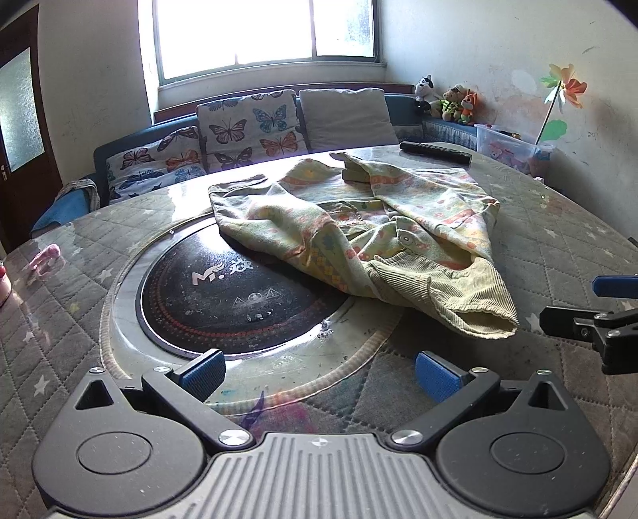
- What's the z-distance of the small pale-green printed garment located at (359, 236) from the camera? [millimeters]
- 298 millimeters
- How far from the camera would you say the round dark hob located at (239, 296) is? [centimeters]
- 26.0 centimeters
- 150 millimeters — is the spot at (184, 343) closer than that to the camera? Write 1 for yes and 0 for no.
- 0
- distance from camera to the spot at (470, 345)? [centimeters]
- 19.9 centimeters
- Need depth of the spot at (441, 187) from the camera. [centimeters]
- 37.4 centimeters
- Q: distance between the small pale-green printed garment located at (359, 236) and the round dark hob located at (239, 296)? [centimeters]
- 13.1 centimeters
